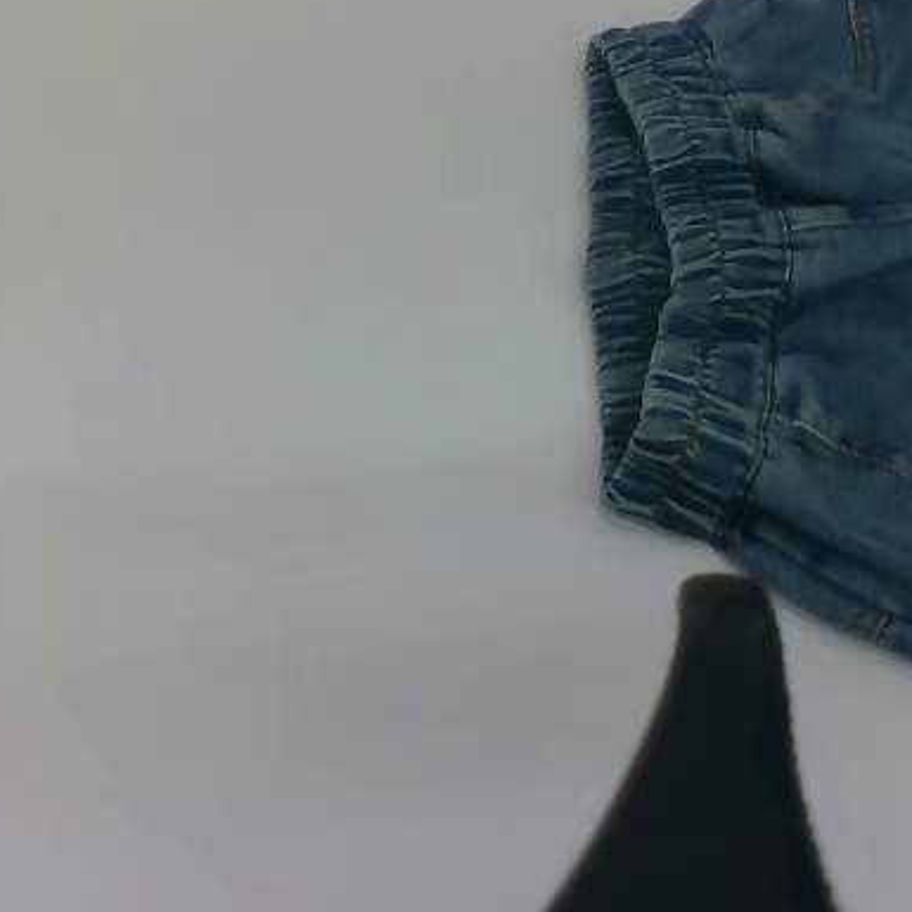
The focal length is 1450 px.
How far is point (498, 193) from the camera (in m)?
0.545
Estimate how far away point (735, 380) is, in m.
0.490
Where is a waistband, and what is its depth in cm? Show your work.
Location: (685, 249)
Opposite edges: (588, 285), (787, 283)
Size in the image = sqrt((787 - 588)**2 + (285 - 283)**2) = 199 px
Physical size ~ 7.0 cm
Distance = focal length * physical size / size in the image = 1450 * 7.0 / 199 = 51.0 cm
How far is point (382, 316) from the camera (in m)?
0.511
